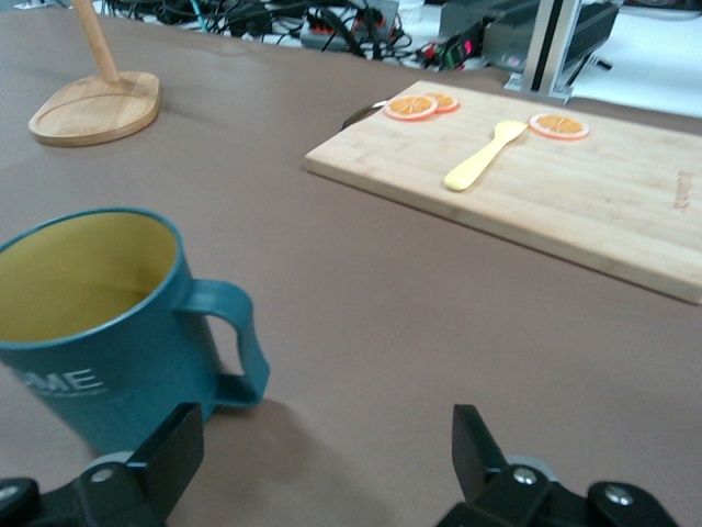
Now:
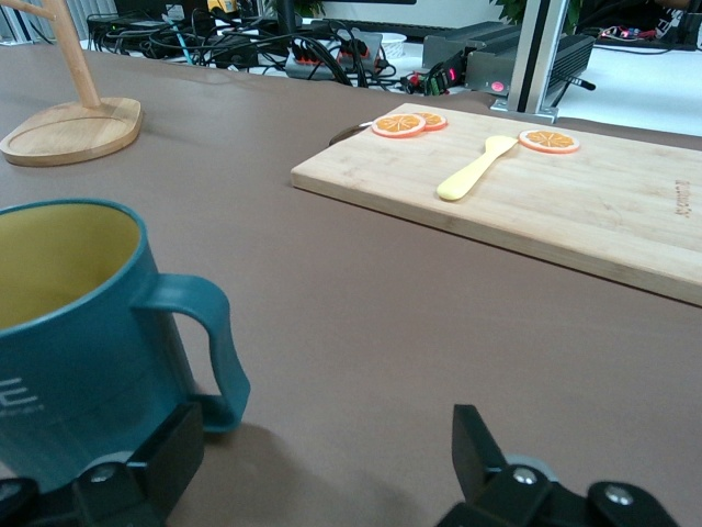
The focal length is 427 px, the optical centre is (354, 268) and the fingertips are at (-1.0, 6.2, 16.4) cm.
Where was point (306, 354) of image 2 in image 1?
[319, 338]
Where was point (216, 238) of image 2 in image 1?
[236, 224]
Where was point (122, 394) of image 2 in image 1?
[166, 379]
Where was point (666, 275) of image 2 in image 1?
[654, 270]
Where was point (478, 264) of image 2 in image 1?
[480, 254]
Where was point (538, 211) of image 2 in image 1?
[539, 203]
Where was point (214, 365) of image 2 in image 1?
[239, 352]
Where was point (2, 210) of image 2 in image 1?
[54, 217]
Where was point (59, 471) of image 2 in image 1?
[116, 437]
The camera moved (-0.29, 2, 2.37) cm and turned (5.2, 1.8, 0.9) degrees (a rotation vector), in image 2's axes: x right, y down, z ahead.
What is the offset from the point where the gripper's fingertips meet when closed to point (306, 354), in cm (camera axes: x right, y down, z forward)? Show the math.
In image 1: (319, 338)
Lens distortion: small
Corrected for the turn = (319, 338) rotated by (-5.2, -1.8, -0.9) degrees = (306, 379)
Disparity in y = 379 - 354 = 25 px
Pixels from centre = 379 - 268 = 111 px
Depth = (focal length * move down - pixels from centre * move ahead) / disparity = (427 * 2 - 111 * 2.37) / 25 = (854 - 263.07) / 25 = 590.93 / 25 = 23.6 cm
Right of the camera = (x - centre x) * depth / focal length = (306 - 354) * 23.6 / 427 = -2.7 cm
Down from the camera = (y - centre y) * depth / focal length = (354 - 268) * 23.6 / 427 = 4.8 cm
From the fingertips = (right, down, depth) - fingertips = (-2.7, 4.8, 23.6) - (-1.0, 6.2, 16.4) = (-1.7, -1.4, 7.2) cm
Is that point where the fingertips would close? no
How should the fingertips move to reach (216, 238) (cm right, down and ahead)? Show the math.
In image 1: (236, 224)
Lens distortion: small
Corrected for the turn = (236, 224) rotated by (-5.2, -1.8, -0.9) degrees = (222, 265)
Disparity in y = 265 - 238 = 27 px
Pixels from centre = 265 - 268 = -3 px
Depth = (focal length * move down - pixels from centre * move ahead) / disparity = (427 * 2 - (-3) * 2.37) / 27 = (854 - (-7.11)) / 27 = 861.11 / 27 = 31.9 cm
Right of the camera = (x - centre x) * depth / focal length = (216 - 354) * 31.9 / 427 = -10.3 cm
Down from the camera = (y - centre y) * depth / focal length = (238 - 268) * 31.9 / 427 = -2.2 cm
From the fingertips = (right, down, depth) - fingertips = (-10.3, -2.2, 31.9) - (-1.0, 6.2, 16.4) = (-9.3, -8.4, 15.5) cm
Is that point where the fingertips would close? no
